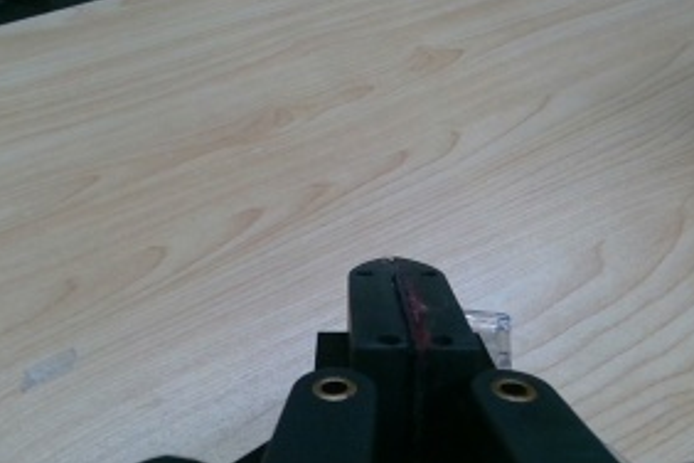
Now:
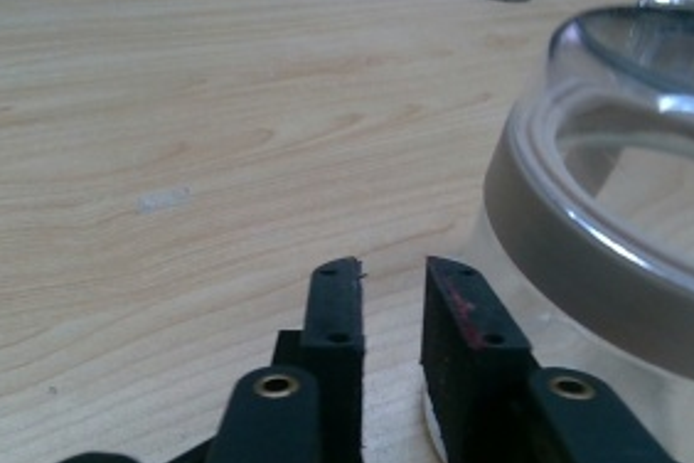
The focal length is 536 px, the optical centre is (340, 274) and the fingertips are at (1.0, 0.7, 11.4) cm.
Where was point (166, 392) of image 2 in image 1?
out of view
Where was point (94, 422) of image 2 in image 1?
out of view
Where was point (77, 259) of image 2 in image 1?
out of view
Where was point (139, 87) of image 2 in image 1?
[28, 198]
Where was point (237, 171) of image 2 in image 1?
[125, 315]
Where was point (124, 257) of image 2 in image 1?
[11, 455]
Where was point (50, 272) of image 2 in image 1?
out of view
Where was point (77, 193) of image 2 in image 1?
out of view
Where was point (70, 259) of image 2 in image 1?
out of view
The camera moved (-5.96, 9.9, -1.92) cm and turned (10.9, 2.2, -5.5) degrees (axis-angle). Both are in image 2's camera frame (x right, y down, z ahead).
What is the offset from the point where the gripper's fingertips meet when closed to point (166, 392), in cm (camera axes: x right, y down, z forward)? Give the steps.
In image 1: out of view, so can't triangulate
Depth ~ 16.2 cm
Right of the camera = (x - centre x) * depth / focal length = (166 - 340) * 16.2 / 536 = -5.3 cm
Down from the camera = (y - centre y) * depth / focal length = (392 - 274) * 16.2 / 536 = 3.6 cm
Offset = (right, down, depth) - fingertips = (-5.3, 3.6, 16.2) - (1.0, 0.7, 11.4) = (-6.3, 2.9, 4.8) cm
Would the fingertips close on that exact spot? no
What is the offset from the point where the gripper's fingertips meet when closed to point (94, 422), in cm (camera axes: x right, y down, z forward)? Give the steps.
In image 1: out of view, so can't triangulate
Depth ~ 15.3 cm
Right of the camera = (x - centre x) * depth / focal length = (94 - 340) * 15.3 / 536 = -7.0 cm
Down from the camera = (y - centre y) * depth / focal length = (422 - 274) * 15.3 / 536 = 4.2 cm
Offset = (right, down, depth) - fingertips = (-7.0, 4.2, 15.3) - (1.0, 0.7, 11.4) = (-8.0, 3.5, 3.9) cm
Would the fingertips close on that exact spot? no
